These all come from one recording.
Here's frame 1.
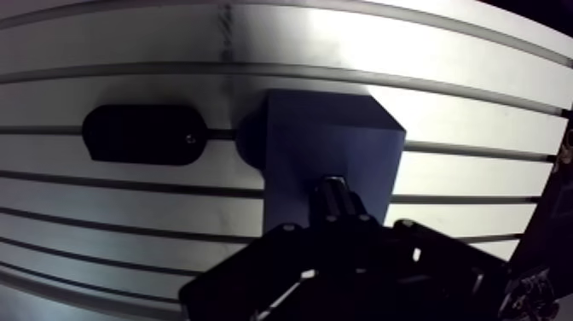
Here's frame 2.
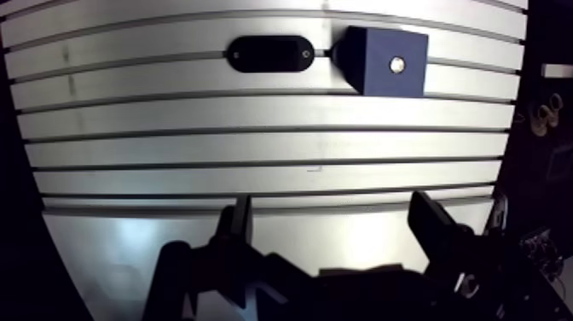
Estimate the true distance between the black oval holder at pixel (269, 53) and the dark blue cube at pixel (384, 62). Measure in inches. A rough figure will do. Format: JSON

{"value_in": 5}

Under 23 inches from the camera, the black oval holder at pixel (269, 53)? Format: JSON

{"value": true}

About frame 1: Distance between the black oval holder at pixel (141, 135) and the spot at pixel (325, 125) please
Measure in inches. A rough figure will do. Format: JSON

{"value_in": 5}

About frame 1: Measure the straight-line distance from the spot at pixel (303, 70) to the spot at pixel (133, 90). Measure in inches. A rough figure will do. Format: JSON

{"value_in": 5}

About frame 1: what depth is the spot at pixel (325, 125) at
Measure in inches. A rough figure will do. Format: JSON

{"value_in": 6}

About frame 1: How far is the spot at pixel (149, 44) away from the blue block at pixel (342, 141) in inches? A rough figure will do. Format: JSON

{"value_in": 6}

